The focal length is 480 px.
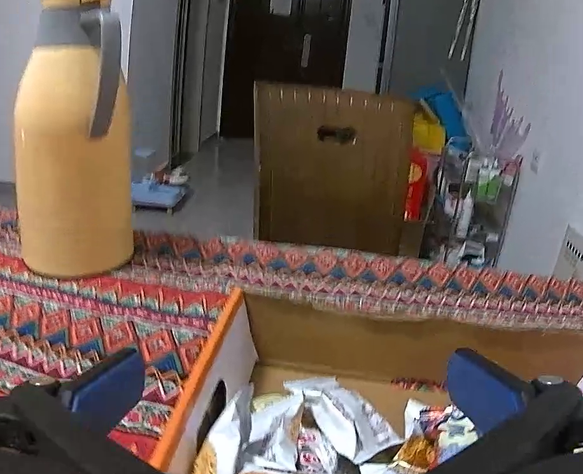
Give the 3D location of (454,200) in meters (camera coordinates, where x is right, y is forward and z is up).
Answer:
(0.711, 1.987, 0.158)

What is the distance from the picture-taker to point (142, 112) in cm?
279.8

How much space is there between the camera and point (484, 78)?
2.416m

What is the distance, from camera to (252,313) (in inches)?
14.64

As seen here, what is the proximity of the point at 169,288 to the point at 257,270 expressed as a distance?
10.6cm

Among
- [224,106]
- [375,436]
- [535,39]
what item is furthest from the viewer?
[224,106]

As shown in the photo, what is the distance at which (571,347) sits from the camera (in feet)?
1.136

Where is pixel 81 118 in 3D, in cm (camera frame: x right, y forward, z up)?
(-20.6, 42.5, 11.6)

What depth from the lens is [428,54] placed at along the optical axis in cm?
270.9

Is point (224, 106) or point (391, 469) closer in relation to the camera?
point (391, 469)

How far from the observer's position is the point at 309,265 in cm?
56.8

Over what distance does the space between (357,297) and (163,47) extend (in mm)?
2951

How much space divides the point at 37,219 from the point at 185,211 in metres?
2.389

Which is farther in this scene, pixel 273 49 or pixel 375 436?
pixel 273 49

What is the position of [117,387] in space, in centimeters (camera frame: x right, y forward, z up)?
(-4.7, 11.8, -4.0)

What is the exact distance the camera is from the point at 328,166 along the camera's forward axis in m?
1.098

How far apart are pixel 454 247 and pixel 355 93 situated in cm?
117.2

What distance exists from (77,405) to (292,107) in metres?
1.028

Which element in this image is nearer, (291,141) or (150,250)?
(150,250)

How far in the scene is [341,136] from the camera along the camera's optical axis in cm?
111.0

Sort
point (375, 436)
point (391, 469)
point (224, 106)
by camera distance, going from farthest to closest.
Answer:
point (224, 106)
point (375, 436)
point (391, 469)

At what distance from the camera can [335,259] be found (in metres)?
0.584

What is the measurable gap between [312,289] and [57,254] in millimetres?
283
